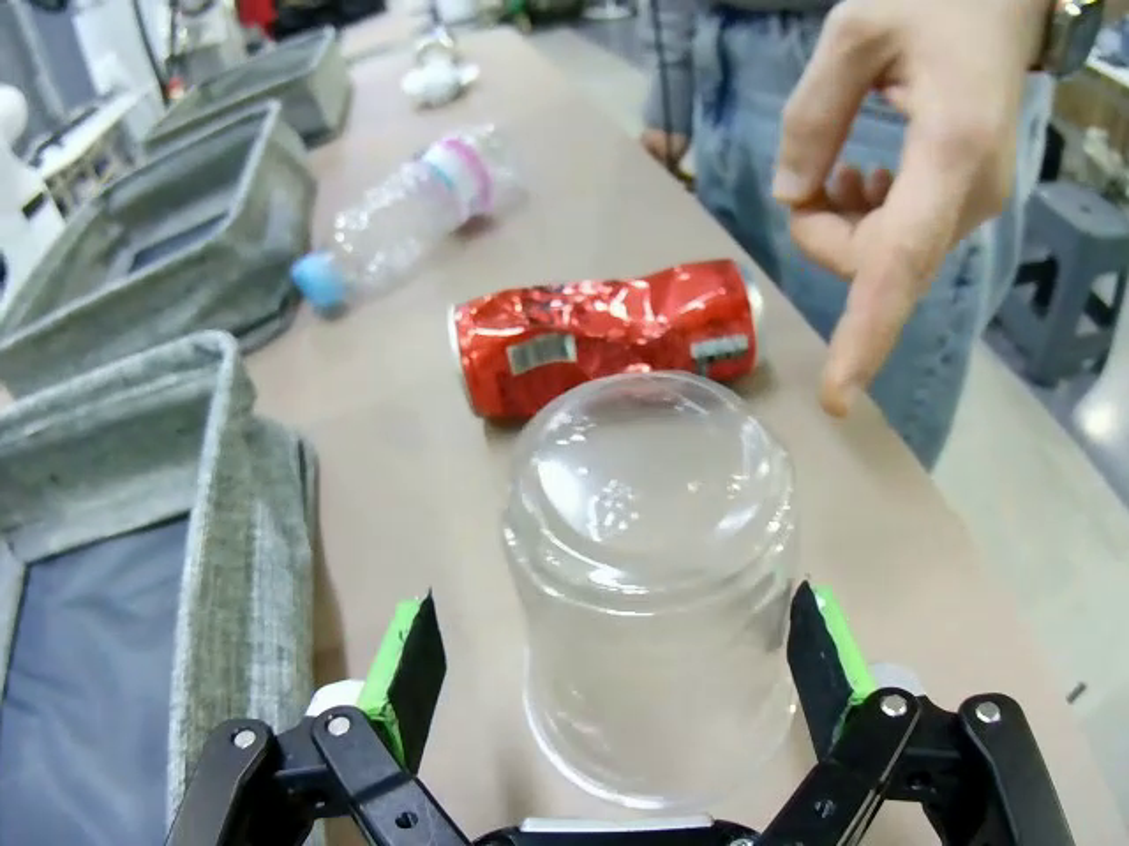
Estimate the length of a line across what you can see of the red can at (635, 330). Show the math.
Physical size ≈ 12.2 cm
Edge pixels: (461, 365), (761, 306)
Apparent size = sqrt((761 - 461)^2 + (365 - 306)^2) = 306 px
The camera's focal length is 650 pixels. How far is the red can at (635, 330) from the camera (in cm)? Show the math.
Distance = focal length * physical size / apparent size = 650 * 12.2 / 306 = 25.9 cm
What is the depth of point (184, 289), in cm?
32.1
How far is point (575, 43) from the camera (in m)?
4.09
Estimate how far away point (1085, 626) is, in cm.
99.3
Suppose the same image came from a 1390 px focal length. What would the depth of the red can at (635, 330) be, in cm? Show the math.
Distance = focal length * physical size / apparent size = 1390 * 12.2 / 306 = 55.4 cm
